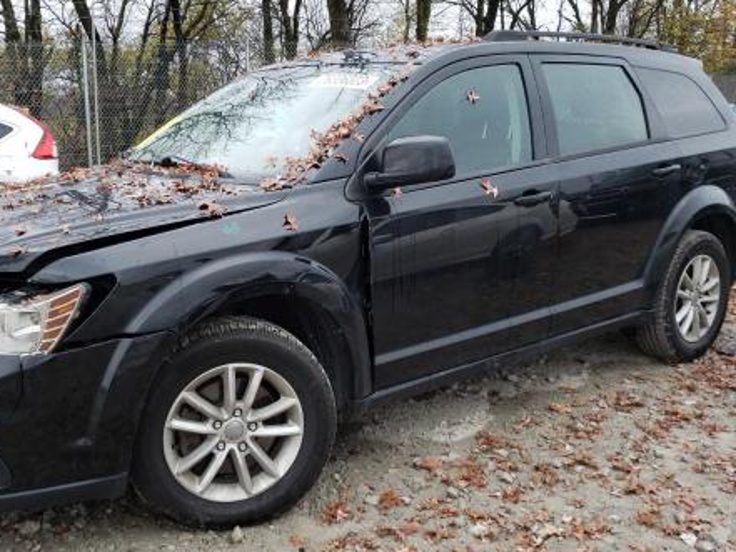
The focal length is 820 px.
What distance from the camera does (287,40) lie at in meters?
18.3

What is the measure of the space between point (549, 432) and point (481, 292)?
0.86 m

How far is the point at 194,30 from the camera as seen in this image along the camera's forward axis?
15904mm

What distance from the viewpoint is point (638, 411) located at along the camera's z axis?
4363 millimetres

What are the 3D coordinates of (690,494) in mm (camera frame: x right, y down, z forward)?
(1335, 911, 3495)

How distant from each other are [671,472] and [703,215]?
1809 millimetres

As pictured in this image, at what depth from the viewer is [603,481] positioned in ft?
11.8

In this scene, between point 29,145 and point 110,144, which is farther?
point 110,144

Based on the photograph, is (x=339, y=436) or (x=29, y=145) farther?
(x=29, y=145)

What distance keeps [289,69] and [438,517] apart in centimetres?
235

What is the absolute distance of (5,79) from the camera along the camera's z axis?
413 inches

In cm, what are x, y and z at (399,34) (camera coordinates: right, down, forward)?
(90, -706, 2457)

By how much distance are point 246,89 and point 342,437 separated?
184cm

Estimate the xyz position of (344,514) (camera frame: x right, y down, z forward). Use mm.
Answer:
(-92, 938, 3204)

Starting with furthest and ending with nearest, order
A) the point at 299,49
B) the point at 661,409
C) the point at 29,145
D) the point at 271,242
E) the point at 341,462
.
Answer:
1. the point at 299,49
2. the point at 29,145
3. the point at 661,409
4. the point at 341,462
5. the point at 271,242

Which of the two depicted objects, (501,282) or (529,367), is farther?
(529,367)

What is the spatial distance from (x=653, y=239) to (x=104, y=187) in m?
2.93

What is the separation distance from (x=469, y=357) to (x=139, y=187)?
5.34 feet

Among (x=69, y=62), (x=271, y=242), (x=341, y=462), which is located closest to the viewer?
(x=271, y=242)

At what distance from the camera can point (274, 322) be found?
320cm

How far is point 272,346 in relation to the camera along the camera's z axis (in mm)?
2969

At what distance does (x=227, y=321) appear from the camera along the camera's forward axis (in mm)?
2932

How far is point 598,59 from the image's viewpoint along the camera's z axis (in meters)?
4.54
